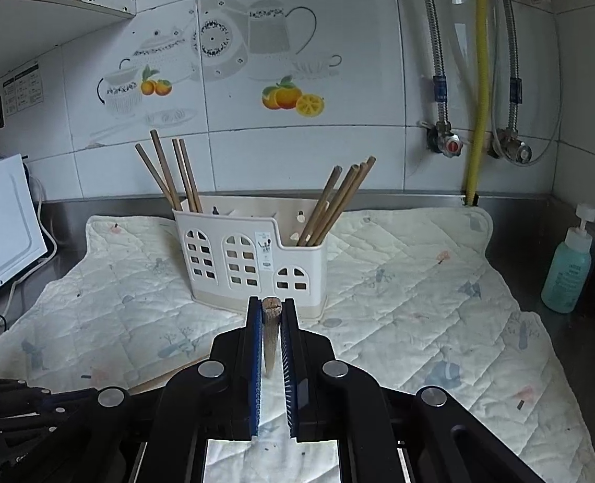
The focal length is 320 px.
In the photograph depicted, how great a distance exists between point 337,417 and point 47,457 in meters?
0.068

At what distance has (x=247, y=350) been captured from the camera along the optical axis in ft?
0.299

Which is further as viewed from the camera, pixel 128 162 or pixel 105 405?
pixel 128 162

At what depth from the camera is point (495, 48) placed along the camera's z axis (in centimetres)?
37.0

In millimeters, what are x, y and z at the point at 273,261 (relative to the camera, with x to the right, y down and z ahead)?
(-29, 23, 381)

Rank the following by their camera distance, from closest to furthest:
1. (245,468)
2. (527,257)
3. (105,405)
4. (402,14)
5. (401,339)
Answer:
(105,405), (245,468), (401,339), (402,14), (527,257)

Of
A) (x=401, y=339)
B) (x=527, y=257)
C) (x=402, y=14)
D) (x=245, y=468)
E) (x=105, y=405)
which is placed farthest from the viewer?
(x=527, y=257)

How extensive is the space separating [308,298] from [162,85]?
43.6 cm

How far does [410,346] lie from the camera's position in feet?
1.156

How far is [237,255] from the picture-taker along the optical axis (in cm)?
38.9

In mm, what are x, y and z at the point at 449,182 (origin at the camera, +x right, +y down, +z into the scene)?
(268, -100, 514)

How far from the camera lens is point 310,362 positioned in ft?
0.288

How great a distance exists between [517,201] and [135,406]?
2.026 feet

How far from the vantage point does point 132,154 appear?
1.798 feet

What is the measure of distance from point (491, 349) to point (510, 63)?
429 mm

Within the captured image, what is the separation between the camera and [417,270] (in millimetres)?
503

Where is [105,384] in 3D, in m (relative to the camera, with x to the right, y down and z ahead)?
(-0.215, 0.169, 0.294)

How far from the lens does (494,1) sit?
1.174ft

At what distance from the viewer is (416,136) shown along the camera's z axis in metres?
0.488

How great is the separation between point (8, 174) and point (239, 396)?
71.2 cm

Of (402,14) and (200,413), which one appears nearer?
(200,413)

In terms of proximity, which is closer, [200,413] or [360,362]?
[200,413]

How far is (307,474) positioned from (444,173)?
19.23 inches
